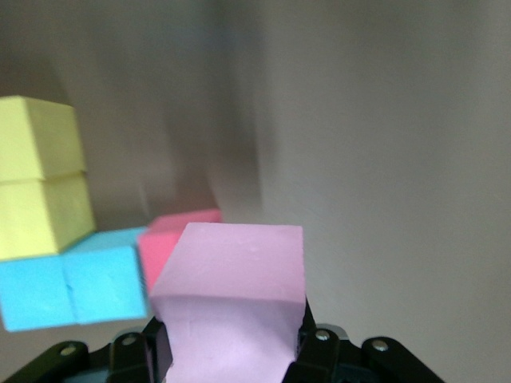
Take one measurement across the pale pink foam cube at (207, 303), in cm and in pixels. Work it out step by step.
Physical size: about 6.0 cm
Endpoints: (152, 303), (305, 303)
Apparent size = 305 - 152 = 153 px
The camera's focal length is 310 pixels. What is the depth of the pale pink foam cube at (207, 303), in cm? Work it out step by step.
Distance = focal length * physical size / apparent size = 310 * 6.0 / 153 = 12.2 cm
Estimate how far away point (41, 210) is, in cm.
23.4
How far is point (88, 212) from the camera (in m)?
0.293
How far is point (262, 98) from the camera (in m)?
0.282
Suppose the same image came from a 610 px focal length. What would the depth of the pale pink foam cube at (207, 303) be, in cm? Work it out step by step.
Distance = focal length * physical size / apparent size = 610 * 6.0 / 153 = 23.9 cm
